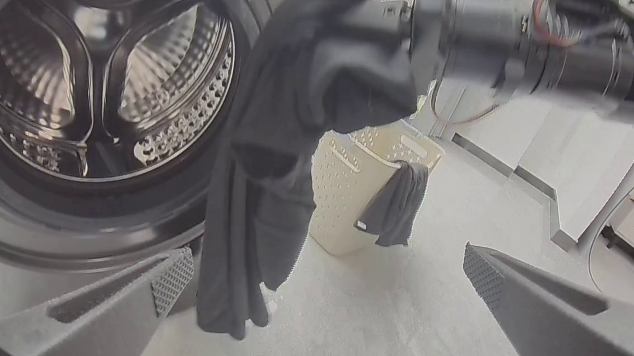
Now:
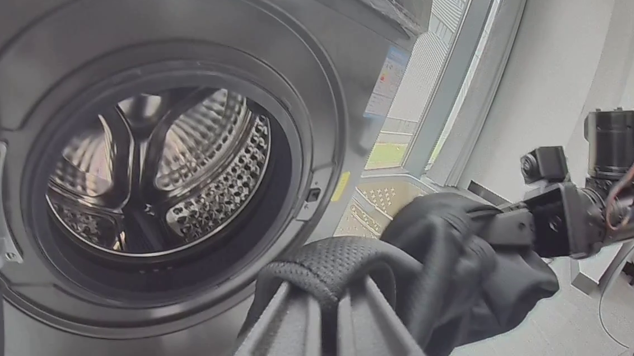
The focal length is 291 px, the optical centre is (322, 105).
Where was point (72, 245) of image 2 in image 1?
[9, 162]
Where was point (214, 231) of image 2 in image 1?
[175, 155]
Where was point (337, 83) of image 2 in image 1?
out of view
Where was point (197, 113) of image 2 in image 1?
[168, 40]
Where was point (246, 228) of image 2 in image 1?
[208, 151]
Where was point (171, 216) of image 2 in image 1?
[138, 150]
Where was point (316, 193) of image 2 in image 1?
hidden
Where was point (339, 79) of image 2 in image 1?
out of view
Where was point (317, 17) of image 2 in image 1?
out of view
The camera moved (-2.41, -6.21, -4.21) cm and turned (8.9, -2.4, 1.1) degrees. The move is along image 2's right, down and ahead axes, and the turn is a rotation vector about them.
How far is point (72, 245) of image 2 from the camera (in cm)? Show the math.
Same point in image 1: (9, 162)
Lens distortion: too large to triangulate
Depth by eye ≈ 25.5 cm
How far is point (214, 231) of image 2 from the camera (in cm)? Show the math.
Same point in image 1: (175, 155)
Lens distortion: too large to triangulate
Depth by eye ≈ 42.6 cm
